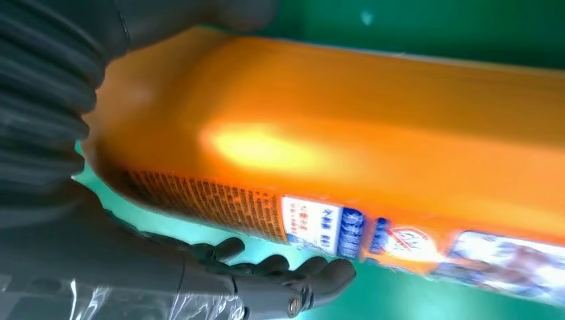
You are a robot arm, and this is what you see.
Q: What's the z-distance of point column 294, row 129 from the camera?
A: 3.3 inches
